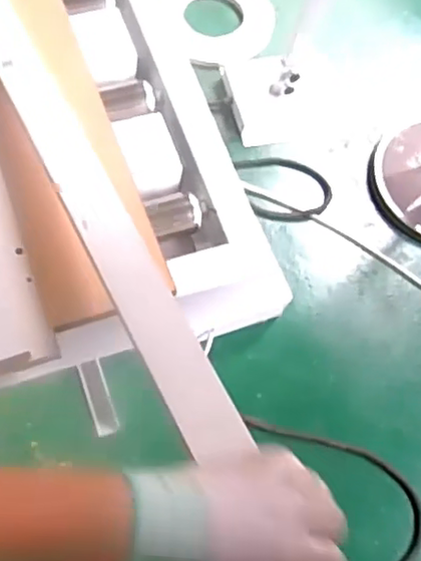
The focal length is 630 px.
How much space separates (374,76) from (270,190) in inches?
27.52

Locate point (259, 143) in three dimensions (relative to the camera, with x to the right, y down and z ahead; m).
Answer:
(0.135, -0.394, 1.883)

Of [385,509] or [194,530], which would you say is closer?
[194,530]

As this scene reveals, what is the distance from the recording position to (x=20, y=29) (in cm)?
69.8

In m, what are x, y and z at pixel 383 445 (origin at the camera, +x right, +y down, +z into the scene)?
(0.440, 0.429, 1.637)

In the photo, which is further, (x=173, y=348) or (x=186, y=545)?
(x=173, y=348)

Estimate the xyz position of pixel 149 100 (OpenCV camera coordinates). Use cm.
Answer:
(-7.6, -21.5, 77.1)

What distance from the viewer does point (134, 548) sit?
0.37m

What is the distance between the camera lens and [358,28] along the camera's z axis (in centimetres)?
237.0

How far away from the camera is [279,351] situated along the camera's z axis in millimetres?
1651

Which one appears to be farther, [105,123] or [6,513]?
[105,123]

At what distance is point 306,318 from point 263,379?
20.7cm

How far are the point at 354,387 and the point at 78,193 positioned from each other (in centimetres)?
124.9

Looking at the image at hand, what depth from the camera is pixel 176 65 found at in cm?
193.4

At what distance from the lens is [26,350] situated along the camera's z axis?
0.56 m

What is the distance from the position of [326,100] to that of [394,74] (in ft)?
1.52

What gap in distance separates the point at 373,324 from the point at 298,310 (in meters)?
0.21

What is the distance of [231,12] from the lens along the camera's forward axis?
81.17 inches

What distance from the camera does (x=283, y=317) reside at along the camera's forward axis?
1667 mm

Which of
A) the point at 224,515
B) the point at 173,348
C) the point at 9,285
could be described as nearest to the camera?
the point at 224,515

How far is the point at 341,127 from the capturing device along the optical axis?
6.257ft

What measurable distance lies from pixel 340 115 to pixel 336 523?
164.6cm

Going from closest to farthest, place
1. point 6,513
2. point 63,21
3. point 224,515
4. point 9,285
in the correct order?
point 6,513 < point 224,515 < point 9,285 < point 63,21
